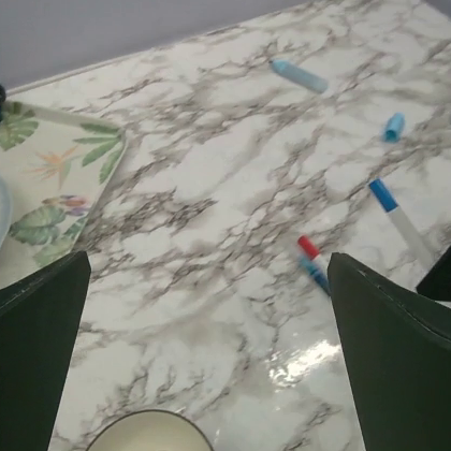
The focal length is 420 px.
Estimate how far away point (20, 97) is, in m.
0.64
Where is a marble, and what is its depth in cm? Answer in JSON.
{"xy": [206, 326], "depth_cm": 44.0}
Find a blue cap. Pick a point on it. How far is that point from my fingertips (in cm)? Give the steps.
Where the fingertips would meet: at (209, 264), depth ≈ 14.9 cm
Blue cap: at (394, 125), depth ≈ 57.6 cm
Forward = object depth - fingertip depth = 57.6 - 14.9 = 42.7 cm
Right of the fingertips ≈ 23.6 cm
Down from the fingertips ≈ -13.7 cm
Total distance = sqrt(forward^2 + right^2 + down^2) = sqrt(42.7^2 + 23.6^2 + (-13.7)^2) = 50.7 cm
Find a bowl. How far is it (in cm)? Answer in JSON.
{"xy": [146, 436], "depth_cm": 34.9}
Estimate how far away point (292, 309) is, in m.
0.45
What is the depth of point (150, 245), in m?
0.49
